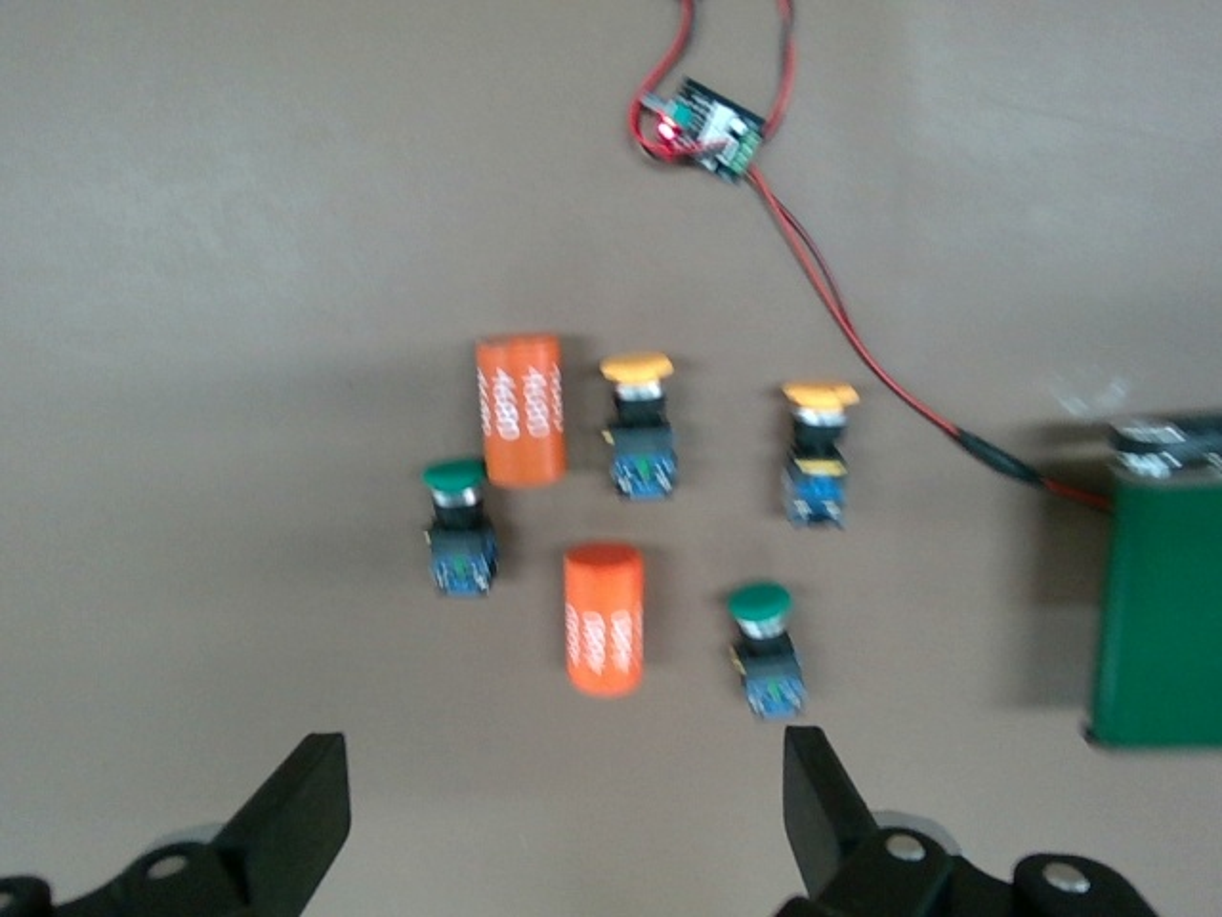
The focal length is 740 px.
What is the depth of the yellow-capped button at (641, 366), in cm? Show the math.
True span: about 3.8 cm
Opposite edges: (602, 371), (671, 364)
Span in pixels = sqrt((671 - 602)^2 + (371 - 364)^2) = 69 px
Distance from the camera = focal length * true span / span in pixels = 740 * 3.8 / 69 = 40.8 cm
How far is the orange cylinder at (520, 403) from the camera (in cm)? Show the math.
True span: about 8.3 cm
Opposite edges: (516, 335), (526, 485)
Span in pixels = sqrt((526 - 516)^2 + (485 - 335)^2) = 150 px
Distance from the camera = focal length * true span / span in pixels = 740 * 8.3 / 150 = 40.9 cm
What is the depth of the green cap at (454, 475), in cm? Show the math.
True span: about 3.4 cm
Opposite edges: (425, 481), (483, 471)
Span in pixels = sqrt((483 - 425)^2 + (481 - 471)^2) = 59 px
Distance from the camera = focal length * true span / span in pixels = 740 * 3.4 / 59 = 42.6 cm
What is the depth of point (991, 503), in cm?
43.7
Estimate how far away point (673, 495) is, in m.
0.453
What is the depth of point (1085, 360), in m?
0.410
